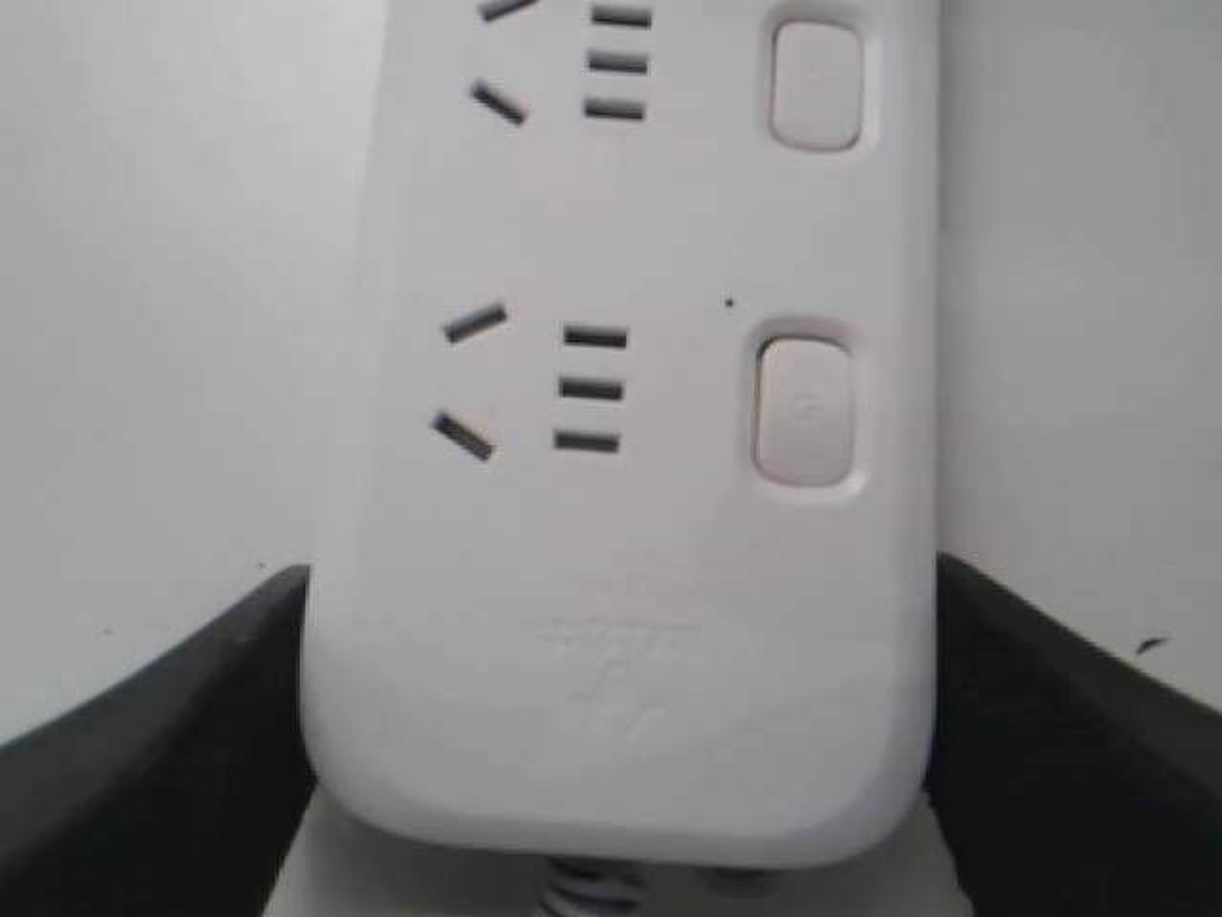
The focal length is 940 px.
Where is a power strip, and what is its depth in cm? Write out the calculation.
Position in the image: (621, 616)
Opposite edges: (339, 431), (931, 434)
Size in pixels = √((931 - 339)² + (434 - 431)²) = 592 px
Actual size ≈ 6.9 cm
Depth = focal length × actual size / size in pixels = 940 × 6.9 / 592 = 11.0 cm
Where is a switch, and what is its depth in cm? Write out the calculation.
Position in the image: (804, 411)
Opposite edges: (801, 484), (809, 340)
Size in pixels = √((809 - 801)² + (484 - 340)²) = 144 px
Actual size ≈ 1.7 cm
Depth = focal length × actual size / size in pixels = 940 × 1.7 / 144 = 11.1 cm
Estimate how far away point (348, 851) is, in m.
0.13
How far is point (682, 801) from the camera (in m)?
0.10
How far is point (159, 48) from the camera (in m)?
0.15
